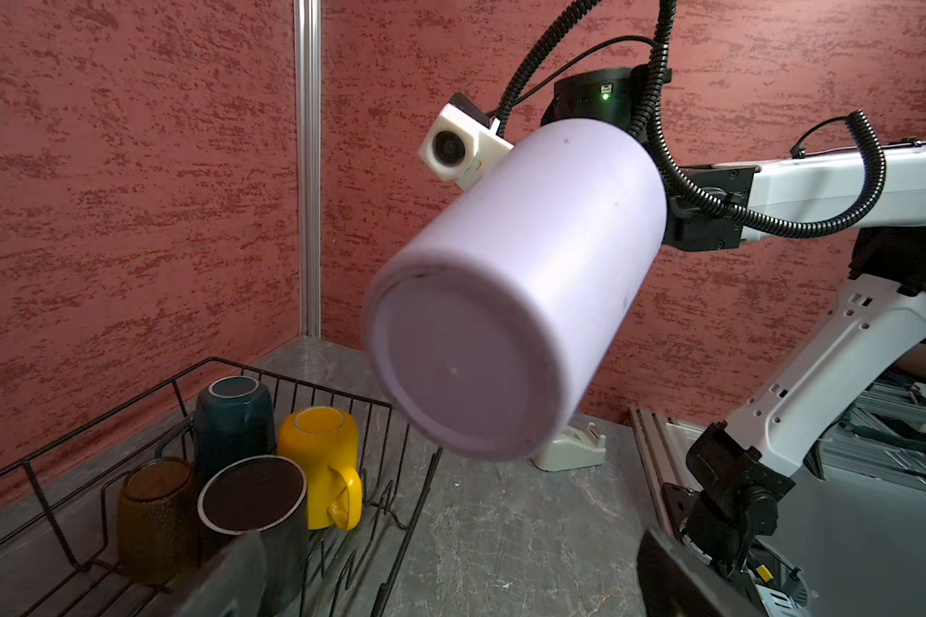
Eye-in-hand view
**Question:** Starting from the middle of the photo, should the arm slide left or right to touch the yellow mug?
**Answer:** left

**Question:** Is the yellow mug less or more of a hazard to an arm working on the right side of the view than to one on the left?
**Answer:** less

